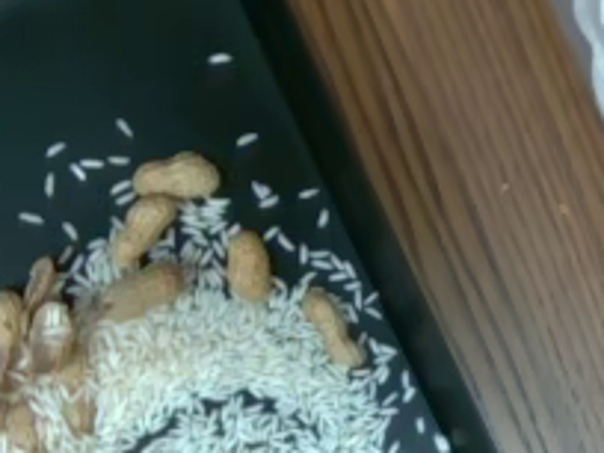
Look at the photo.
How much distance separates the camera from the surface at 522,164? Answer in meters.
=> 0.327 m
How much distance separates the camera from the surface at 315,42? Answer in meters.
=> 0.328 m
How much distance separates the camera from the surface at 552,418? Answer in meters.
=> 0.322 m
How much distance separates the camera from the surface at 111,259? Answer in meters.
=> 0.320 m
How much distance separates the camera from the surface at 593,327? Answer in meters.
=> 0.324 m
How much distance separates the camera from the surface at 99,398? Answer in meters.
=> 0.315 m
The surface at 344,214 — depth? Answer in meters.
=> 0.322 m
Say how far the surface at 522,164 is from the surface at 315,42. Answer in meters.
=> 0.079 m
